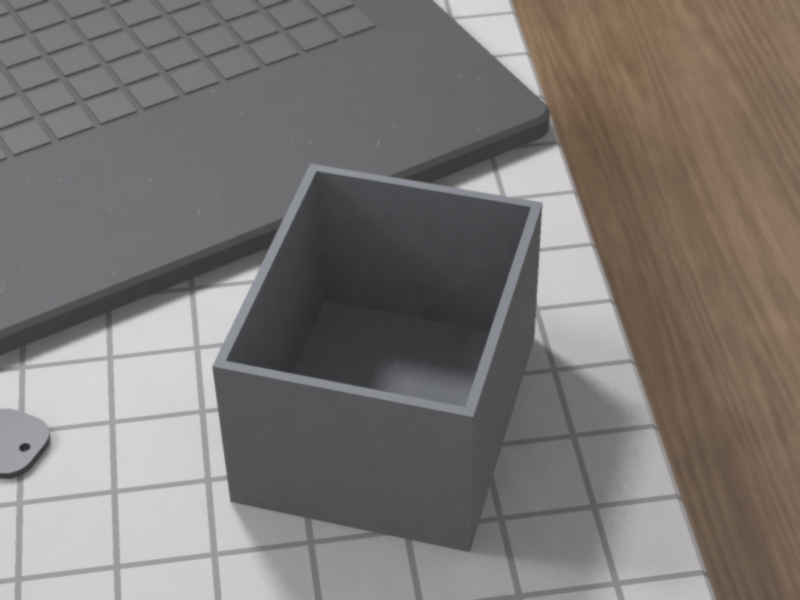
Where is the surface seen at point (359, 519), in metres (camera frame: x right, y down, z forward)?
(-0.013, 0.072, 0.549)

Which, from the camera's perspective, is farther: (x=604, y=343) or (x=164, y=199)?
(x=164, y=199)

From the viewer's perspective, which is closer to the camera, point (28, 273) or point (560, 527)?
point (560, 527)

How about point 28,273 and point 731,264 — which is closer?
point 28,273

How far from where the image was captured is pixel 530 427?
1.915 ft

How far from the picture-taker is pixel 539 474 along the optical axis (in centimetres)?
56.8

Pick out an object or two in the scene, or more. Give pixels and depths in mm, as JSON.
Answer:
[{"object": "bin", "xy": [385, 326], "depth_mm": 616}]

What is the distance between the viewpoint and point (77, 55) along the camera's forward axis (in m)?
0.721

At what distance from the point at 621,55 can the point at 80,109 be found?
3.937ft

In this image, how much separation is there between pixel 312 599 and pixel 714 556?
86.0 cm

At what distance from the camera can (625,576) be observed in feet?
1.764

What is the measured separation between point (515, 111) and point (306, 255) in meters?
0.144

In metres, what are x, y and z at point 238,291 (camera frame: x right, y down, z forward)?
(-0.061, -0.003, 0.634)

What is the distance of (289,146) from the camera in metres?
0.676

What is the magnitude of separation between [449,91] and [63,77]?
0.537ft

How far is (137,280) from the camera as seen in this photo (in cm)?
62.3

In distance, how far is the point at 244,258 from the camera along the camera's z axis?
0.647 meters

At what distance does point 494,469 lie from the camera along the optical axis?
569mm
